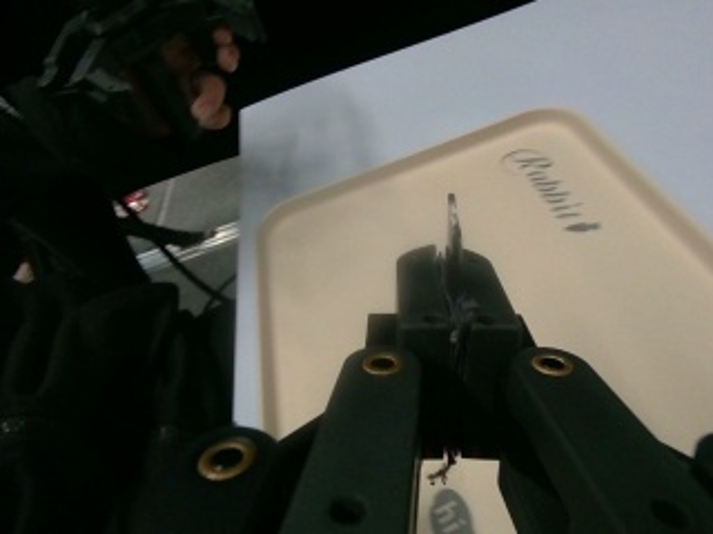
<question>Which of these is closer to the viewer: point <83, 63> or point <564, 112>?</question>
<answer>point <83, 63></answer>
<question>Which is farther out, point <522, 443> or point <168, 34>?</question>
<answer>point <168, 34></answer>
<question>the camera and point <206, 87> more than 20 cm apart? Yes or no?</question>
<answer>yes</answer>
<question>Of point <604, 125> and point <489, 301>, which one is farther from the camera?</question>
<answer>point <604, 125></answer>
